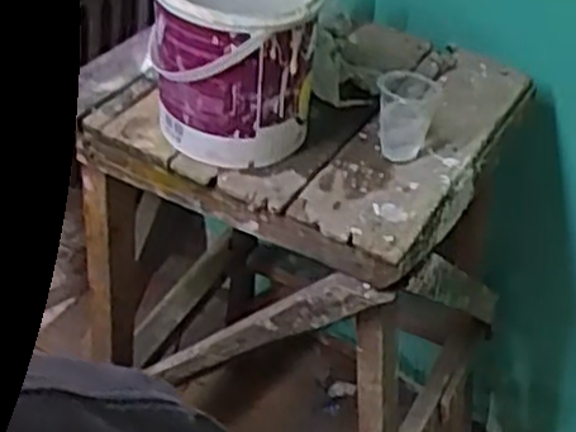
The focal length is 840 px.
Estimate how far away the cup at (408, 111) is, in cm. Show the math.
Endpoints: (405, 70), (405, 163)
True span ≈ 11.2 cm
Span in the image = 163 - 70 = 93 px
Depth = focal length * true span / span in the image = 840 * 11.2 / 93 = 101.2 cm
